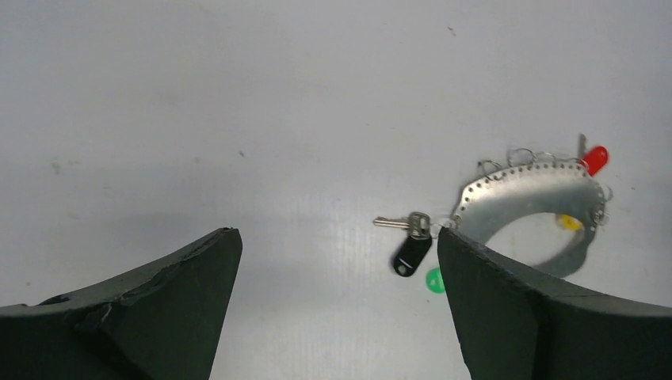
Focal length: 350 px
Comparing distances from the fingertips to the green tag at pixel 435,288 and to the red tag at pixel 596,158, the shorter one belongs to the green tag.
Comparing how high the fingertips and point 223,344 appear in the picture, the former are higher.
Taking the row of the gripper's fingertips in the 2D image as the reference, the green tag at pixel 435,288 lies below it.
